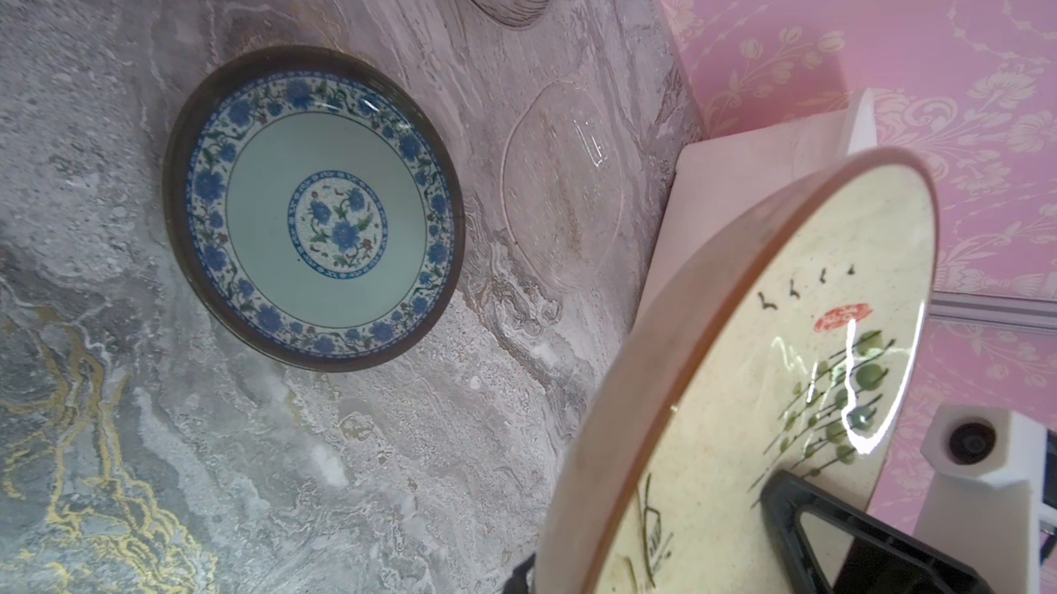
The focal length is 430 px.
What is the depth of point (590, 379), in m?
0.449
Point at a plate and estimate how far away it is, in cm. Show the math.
Location: (309, 177)
Edge pixels: (167, 216), (461, 200)
Span in the image = √((461 - 167)² + (216 - 200)²) = 294 px
True span ≈ 14.8 cm
Distance from the camera = focal length · true span / span in the image = 430 · 14.8 / 294 = 21.6 cm
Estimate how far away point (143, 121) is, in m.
0.179
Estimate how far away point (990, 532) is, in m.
0.183
